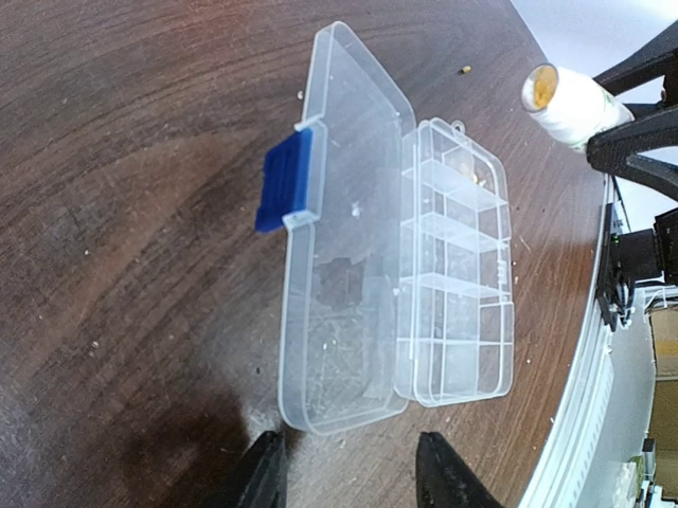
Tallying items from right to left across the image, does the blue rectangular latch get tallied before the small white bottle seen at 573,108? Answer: no
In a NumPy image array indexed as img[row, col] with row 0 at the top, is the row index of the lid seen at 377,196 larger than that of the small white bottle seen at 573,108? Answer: yes
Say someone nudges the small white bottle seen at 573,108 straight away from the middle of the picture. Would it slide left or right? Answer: right
